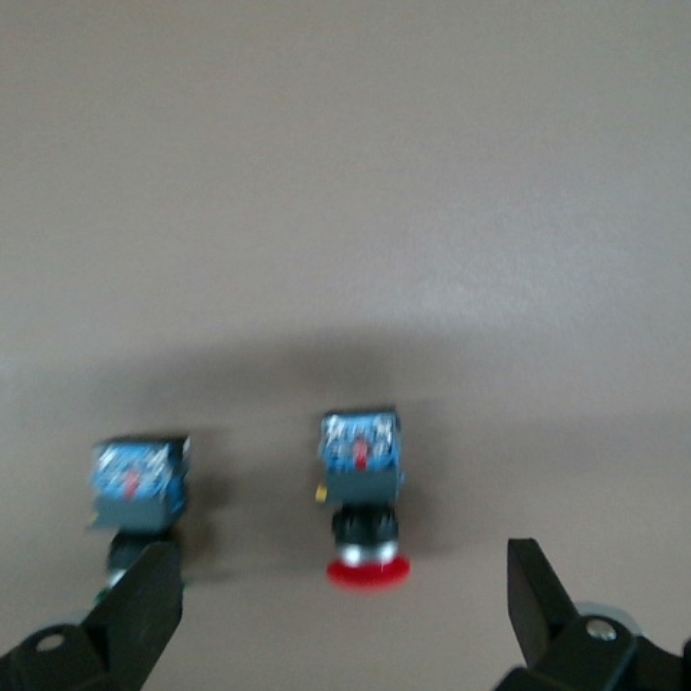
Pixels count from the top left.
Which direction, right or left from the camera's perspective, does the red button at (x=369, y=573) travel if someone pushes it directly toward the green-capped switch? Left.
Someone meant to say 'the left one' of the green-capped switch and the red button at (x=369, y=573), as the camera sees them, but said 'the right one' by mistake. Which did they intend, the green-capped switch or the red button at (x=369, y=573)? The green-capped switch.
